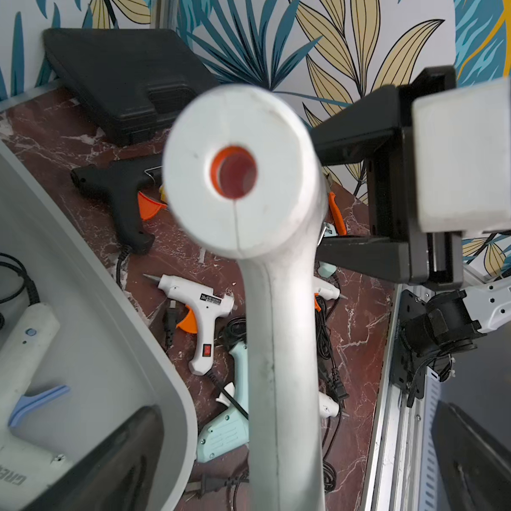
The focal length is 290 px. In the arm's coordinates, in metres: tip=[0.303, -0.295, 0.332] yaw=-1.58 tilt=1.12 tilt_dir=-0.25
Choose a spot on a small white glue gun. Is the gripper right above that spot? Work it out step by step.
Small white glue gun: pixel (211, 307)
Where the gripper would land: (293, 417)
Error right in the image ≈ 0.010 m (measured parallel to the ground, though from here the point appears left of the landing spot)
Error up in the image ≈ 0.157 m
Image right, in the arm's axes = (cos(yaw), sin(yaw)) = (cos(-1.58), sin(-1.58)) = (-0.009, -1.000)
Image up, in the arm's axes = (-sin(yaw), cos(yaw)) = (1.000, -0.009)
Move = error right · image right + error up · image up = 0.010 · (-0.009, -1.000) + 0.157 · (1.000, -0.009) = (0.157, -0.011) m
Goal = tip + move = (0.303, -0.295) + (0.157, -0.011) = (0.460, -0.306) m
Length of the move = √(0.157² + (-0.011)²) = 0.157 m
Lined up (within 0.02 m)? 0.157 ≥ 0.02, so no
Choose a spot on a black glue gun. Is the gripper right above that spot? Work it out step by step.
Black glue gun: pixel (115, 183)
Where the gripper would land: (293, 417)
Error right in the image ≈ -0.156 m
Error up in the image ≈ 0.298 m
Image right, in the arm's axes = (cos(yaw), sin(yaw)) = (cos(-1.58), sin(-1.58)) = (-0.009, -1.000)
Image up, in the arm's axes = (-sin(yaw), cos(yaw)) = (1.000, -0.009)
Move = error right · image right + error up · image up = -0.156 · (-0.009, -1.000) + 0.298 · (1.000, -0.009) = (0.299, 0.153) m
Goal = tip + move = (0.303, -0.295) + (0.299, 0.153) = (0.602, -0.142) m
Length of the move = √(0.299² + 0.153²) = 0.336 m
Lined up (within 0.02 m)? 0.336 ≥ 0.02, so no
